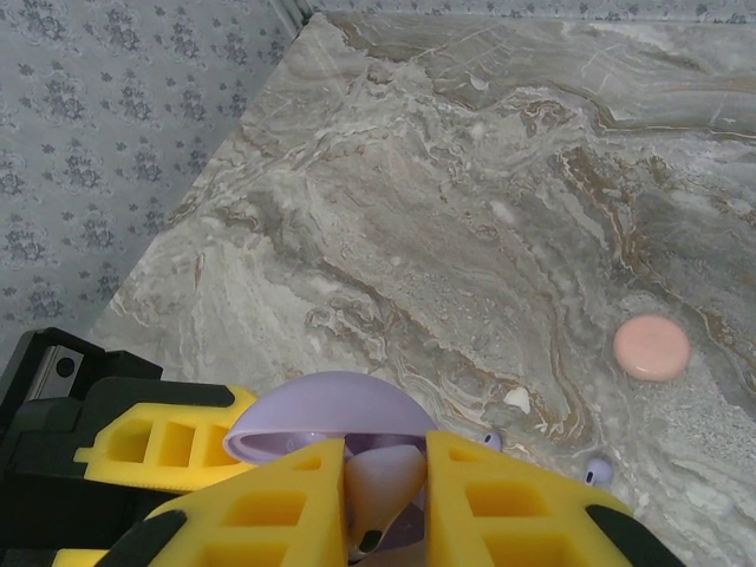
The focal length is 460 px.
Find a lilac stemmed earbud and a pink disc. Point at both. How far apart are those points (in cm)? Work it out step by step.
Lilac stemmed earbud: pixel (599, 471), depth ≈ 31.9 cm
Pink disc: pixel (652, 347), depth ≈ 32.9 cm
Gap across the image ≈ 9.5 cm
Depth gap = 32.9 − 31.9 = 1.0 cm
Distance = √(gap across the image² + depth gap²) = √(9.5² + 1.0²) = 9.6 cm
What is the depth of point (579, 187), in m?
0.427
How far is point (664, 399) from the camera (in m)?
0.330
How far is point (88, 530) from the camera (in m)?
0.125
